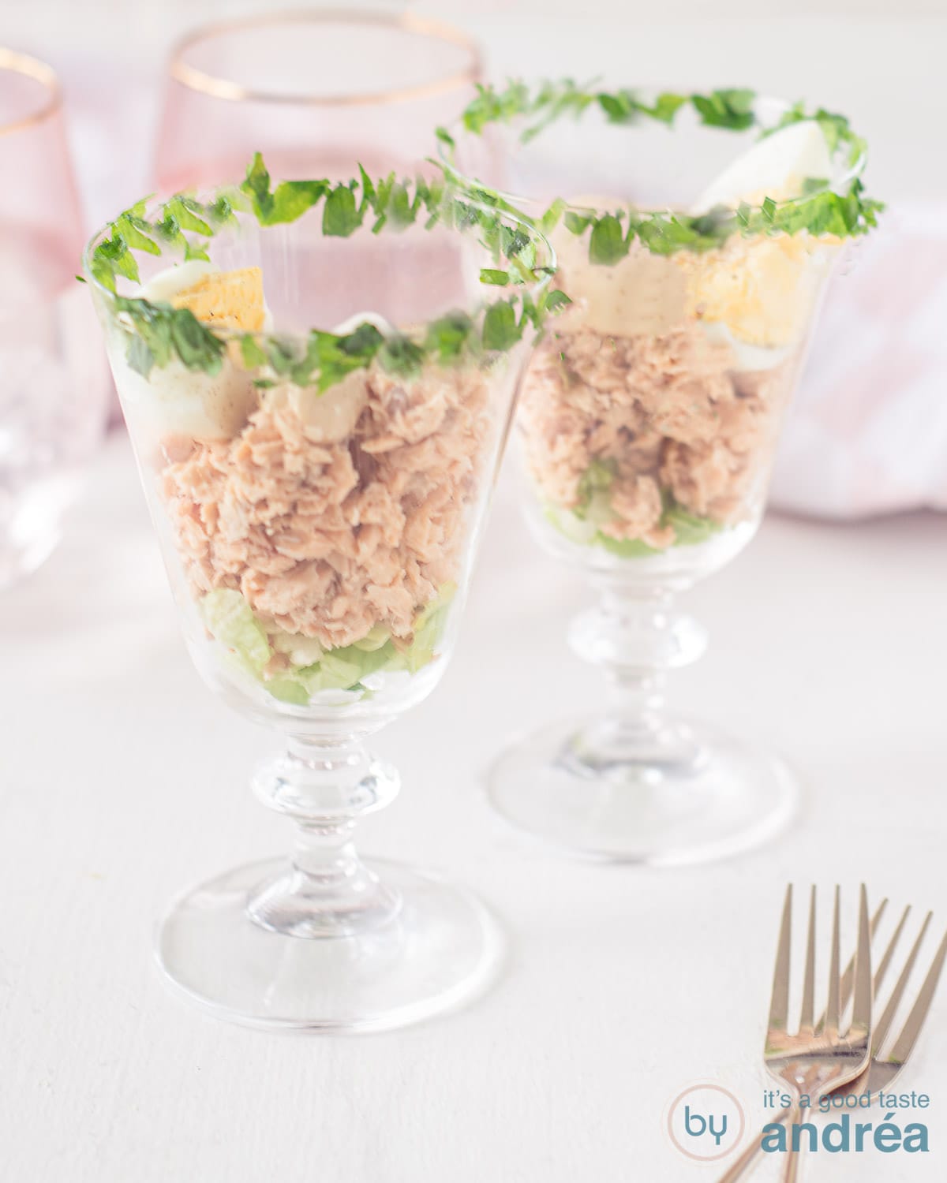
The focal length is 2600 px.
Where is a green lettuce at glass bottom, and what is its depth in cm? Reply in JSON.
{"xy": [326, 662], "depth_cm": 46.5}
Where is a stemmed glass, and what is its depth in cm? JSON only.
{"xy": [322, 541], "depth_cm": 44.9}
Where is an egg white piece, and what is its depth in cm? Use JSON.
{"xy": [181, 385], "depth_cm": 44.3}
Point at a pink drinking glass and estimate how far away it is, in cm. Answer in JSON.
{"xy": [312, 95], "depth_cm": 71.0}
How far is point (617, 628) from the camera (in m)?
0.572
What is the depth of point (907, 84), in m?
0.872
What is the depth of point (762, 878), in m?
0.534
